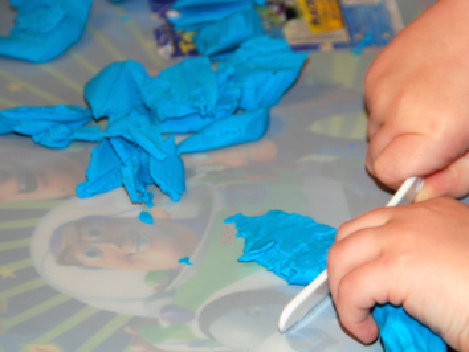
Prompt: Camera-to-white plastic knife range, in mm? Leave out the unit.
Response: 406

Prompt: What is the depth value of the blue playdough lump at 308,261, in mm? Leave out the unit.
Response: 425

